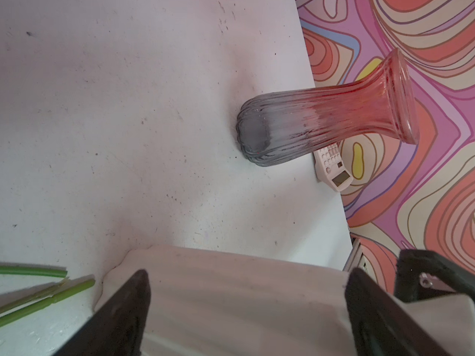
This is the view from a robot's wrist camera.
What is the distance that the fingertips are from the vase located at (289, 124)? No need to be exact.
about 9 inches
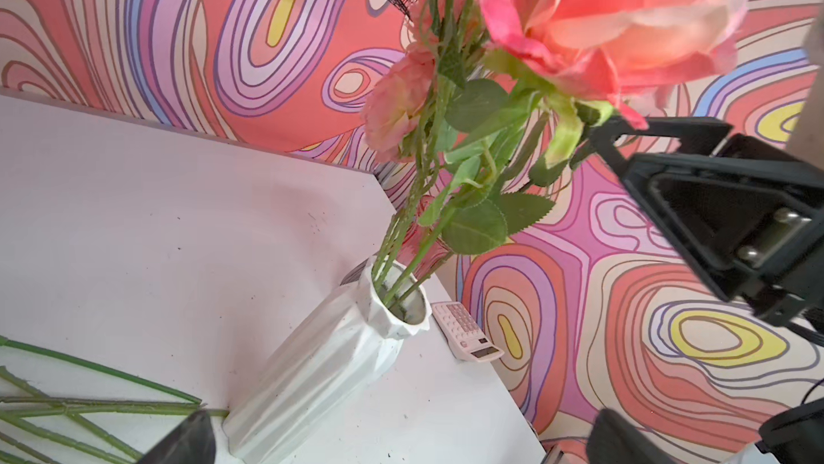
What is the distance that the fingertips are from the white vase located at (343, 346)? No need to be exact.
about 9 inches
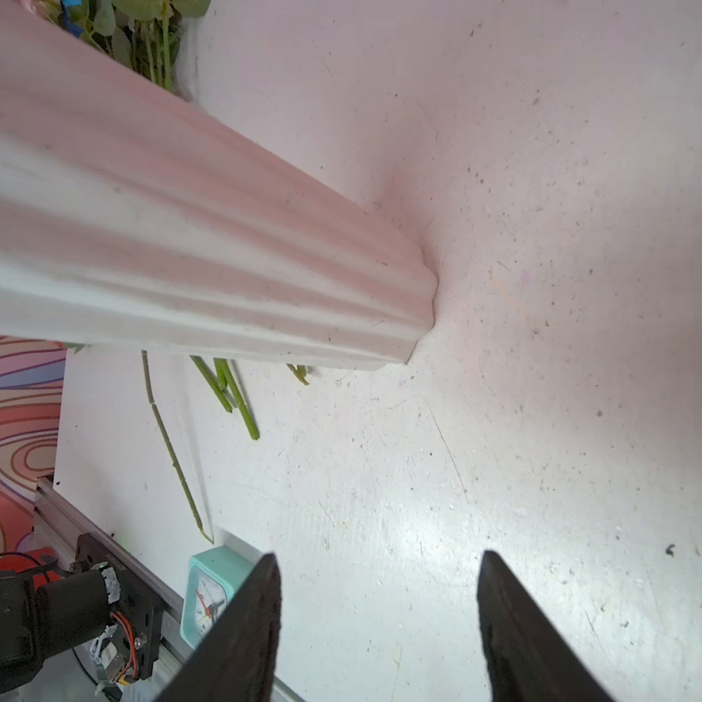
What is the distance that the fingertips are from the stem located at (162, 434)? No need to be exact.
about 14 inches
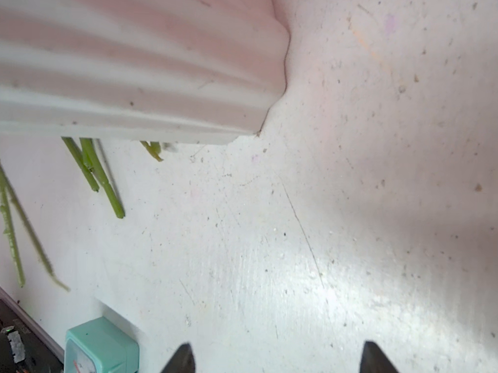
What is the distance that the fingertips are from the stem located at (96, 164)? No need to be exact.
about 9 inches
